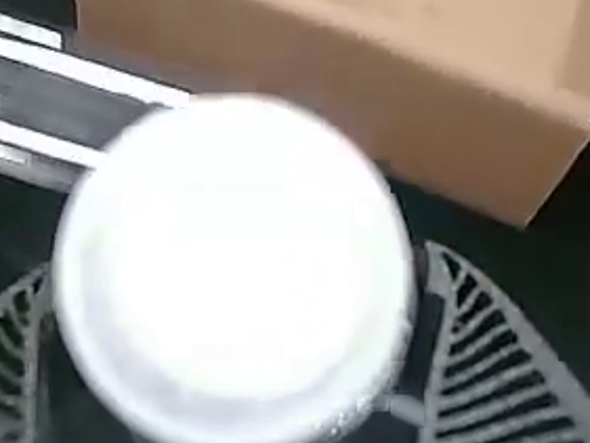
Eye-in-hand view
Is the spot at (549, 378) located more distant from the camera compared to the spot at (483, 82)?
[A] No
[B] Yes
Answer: [A] No
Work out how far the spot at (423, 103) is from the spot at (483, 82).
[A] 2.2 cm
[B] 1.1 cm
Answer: [A] 2.2 cm
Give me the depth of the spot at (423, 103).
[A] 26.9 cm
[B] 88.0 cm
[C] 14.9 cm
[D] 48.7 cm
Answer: [A] 26.9 cm
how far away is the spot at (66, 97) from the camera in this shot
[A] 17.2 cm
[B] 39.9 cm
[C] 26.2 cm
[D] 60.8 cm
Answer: [C] 26.2 cm
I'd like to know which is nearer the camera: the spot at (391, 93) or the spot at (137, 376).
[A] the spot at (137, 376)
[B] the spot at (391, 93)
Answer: [A] the spot at (137, 376)
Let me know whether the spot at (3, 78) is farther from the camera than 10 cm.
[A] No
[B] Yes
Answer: [B] Yes
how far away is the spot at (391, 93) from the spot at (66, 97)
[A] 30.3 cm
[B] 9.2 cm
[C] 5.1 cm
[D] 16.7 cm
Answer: [B] 9.2 cm
